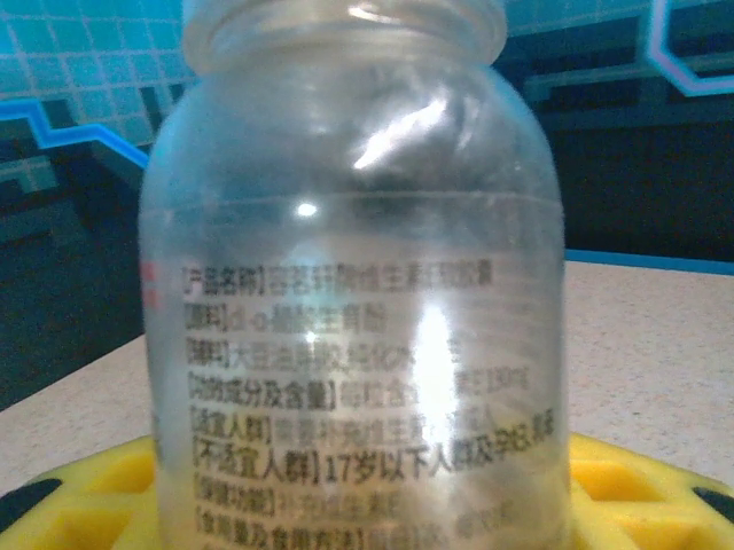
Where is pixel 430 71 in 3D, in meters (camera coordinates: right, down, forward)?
(0.008, -0.026, 0.056)

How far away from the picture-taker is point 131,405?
1.454 feet

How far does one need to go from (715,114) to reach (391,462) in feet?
2.134

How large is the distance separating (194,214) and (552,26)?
25.86 inches

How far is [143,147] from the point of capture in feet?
1.846

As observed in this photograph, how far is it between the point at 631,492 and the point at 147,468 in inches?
2.87

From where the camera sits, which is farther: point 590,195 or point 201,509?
point 590,195

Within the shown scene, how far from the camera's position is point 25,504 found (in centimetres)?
5.7

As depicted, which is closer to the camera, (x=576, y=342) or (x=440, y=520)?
(x=440, y=520)

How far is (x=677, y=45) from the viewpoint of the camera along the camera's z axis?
508mm

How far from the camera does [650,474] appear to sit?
0.207 feet

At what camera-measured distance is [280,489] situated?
0.154 feet

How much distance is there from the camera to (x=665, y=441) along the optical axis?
31.4 cm

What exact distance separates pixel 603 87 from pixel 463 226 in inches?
24.96

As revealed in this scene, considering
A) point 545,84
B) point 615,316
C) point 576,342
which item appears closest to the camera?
point 576,342

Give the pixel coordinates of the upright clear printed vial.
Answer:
[356,287]

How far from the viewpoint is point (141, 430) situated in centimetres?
40.6

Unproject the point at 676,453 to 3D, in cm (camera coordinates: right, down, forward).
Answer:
(21.3, 12.3, 30.4)
